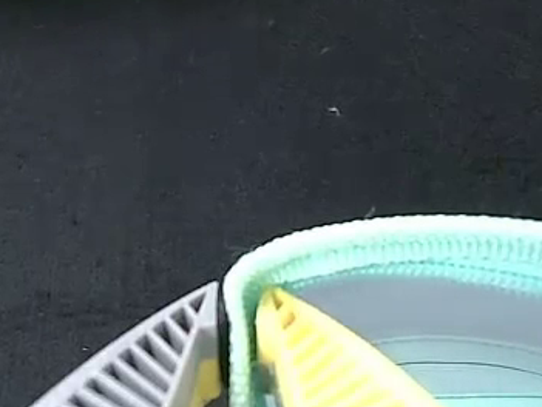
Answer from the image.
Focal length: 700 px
- The spot at pixel (139, 50) — depth?
- 33.8 centimetres.
- is the spot at pixel (159, 26) closer than 20 centimetres to the camera
Yes or no?
- No.
- how far away is the spot at pixel (389, 71) from the camera in this shot
- 32.1 centimetres.
